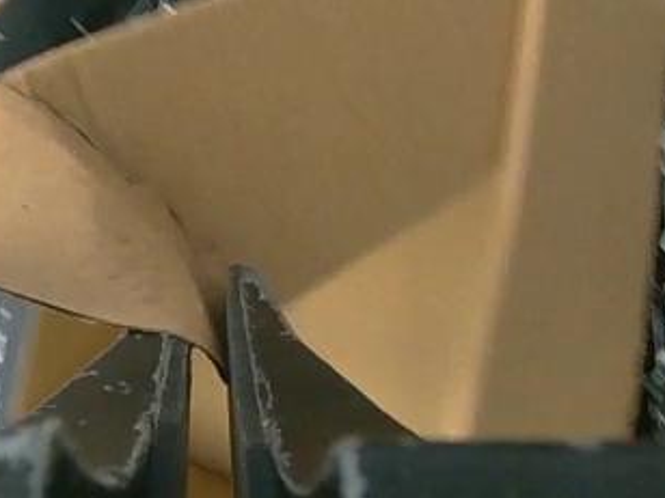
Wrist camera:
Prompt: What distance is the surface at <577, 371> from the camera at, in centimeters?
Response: 21.5 cm.

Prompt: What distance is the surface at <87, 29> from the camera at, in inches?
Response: Depth: 21.7 in.

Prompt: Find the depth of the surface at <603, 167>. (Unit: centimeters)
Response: 21.5 cm, roughly.

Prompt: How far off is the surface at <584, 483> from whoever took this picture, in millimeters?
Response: Looks like 35 mm.

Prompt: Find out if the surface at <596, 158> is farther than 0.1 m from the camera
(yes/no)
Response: Yes.

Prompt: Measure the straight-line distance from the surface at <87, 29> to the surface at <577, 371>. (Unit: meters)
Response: 0.441 m

